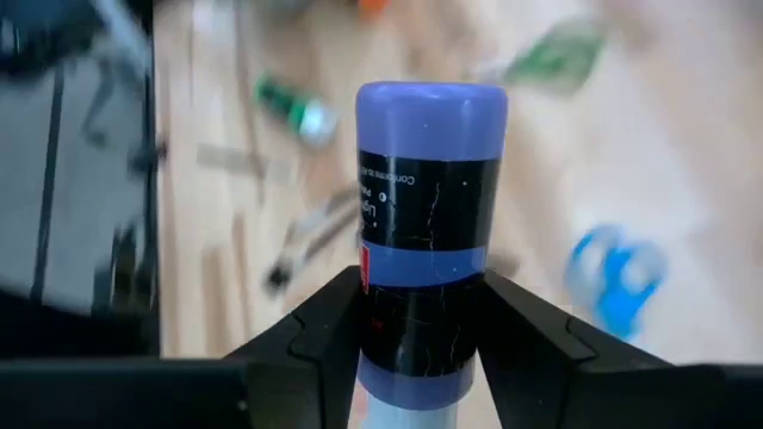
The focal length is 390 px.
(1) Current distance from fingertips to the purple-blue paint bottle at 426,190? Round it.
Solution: About 4 centimeters straight-line.
